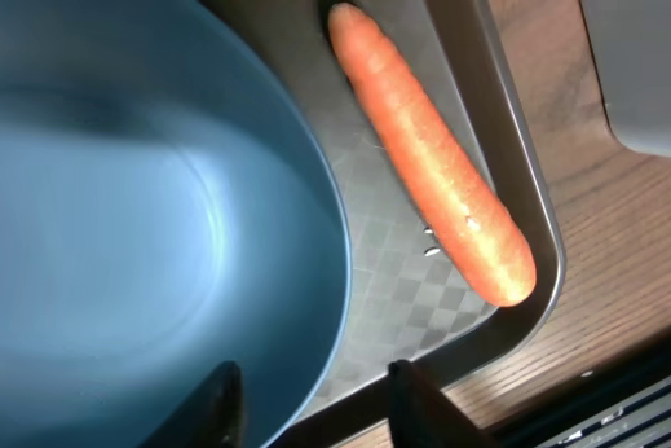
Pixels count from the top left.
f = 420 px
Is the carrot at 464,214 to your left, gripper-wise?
No
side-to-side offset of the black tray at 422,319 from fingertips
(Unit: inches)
Right by 2.1 in
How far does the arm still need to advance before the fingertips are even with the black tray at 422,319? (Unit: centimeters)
Approx. 9.6 cm
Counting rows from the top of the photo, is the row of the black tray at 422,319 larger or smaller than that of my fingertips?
Smaller
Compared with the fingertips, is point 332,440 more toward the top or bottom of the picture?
Bottom
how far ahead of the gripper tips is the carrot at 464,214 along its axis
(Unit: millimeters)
Approx. 73 mm
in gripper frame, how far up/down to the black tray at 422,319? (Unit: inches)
Down by 2.2 in
